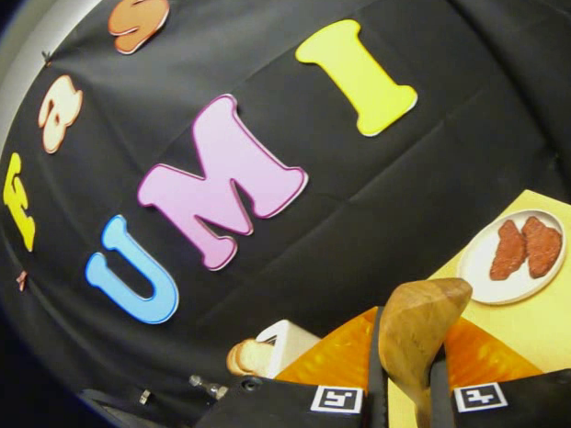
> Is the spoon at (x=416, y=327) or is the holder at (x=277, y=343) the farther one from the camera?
holder
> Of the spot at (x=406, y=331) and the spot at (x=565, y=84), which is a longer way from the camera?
spot at (x=565, y=84)
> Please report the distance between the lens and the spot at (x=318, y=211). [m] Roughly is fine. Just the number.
0.67
